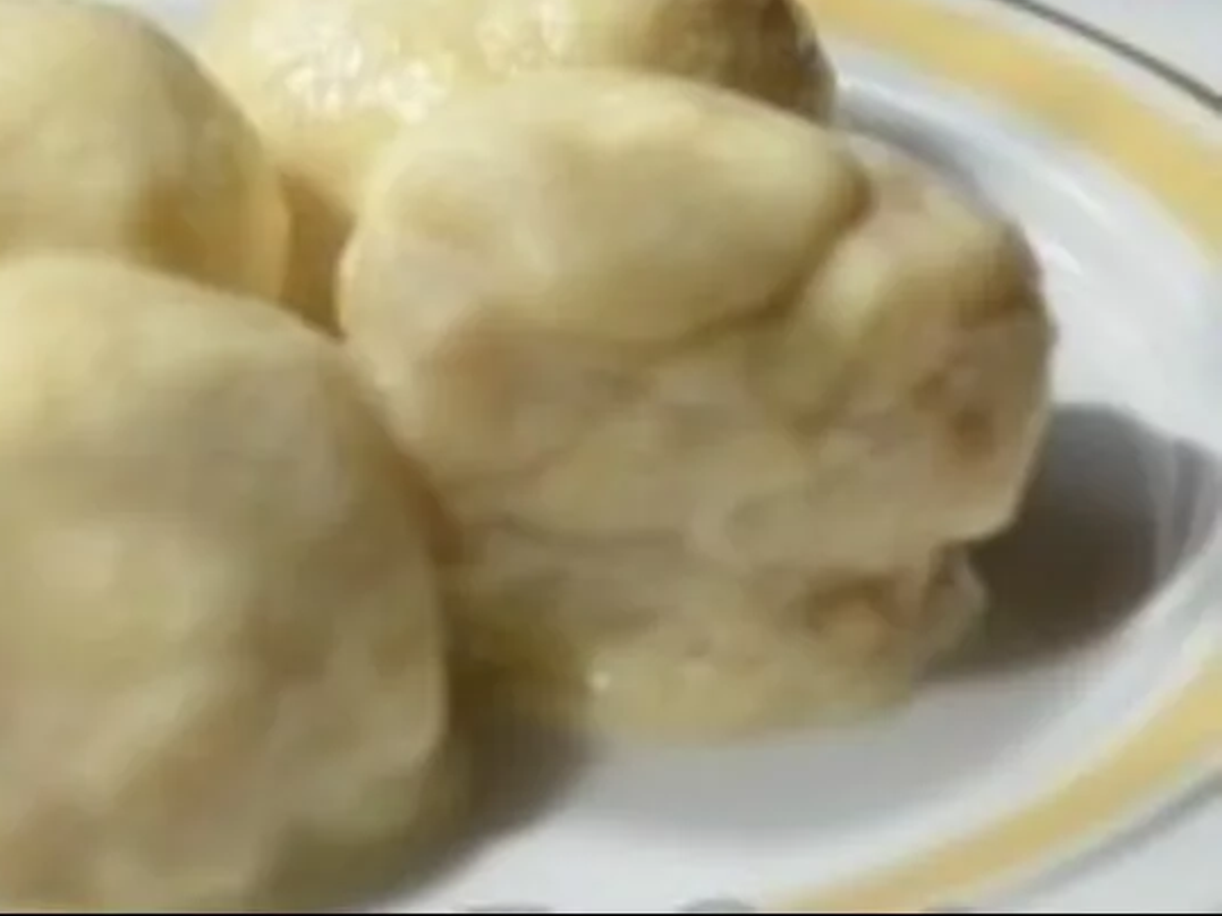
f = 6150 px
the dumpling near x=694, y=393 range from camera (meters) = 0.487
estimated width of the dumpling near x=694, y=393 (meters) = 0.059
